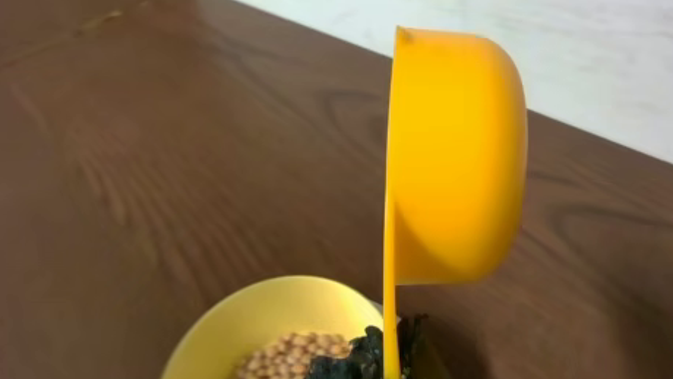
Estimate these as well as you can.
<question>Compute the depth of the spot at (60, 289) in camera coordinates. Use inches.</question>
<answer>Approx. 16.5 in.</answer>
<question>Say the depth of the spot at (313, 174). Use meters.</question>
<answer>Approx. 0.458 m.</answer>
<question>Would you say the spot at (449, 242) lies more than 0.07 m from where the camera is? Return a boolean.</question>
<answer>True</answer>
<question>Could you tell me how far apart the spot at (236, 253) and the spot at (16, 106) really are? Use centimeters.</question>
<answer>Approx. 48.2 cm.</answer>
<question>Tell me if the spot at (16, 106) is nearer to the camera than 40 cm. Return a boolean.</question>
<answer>False</answer>
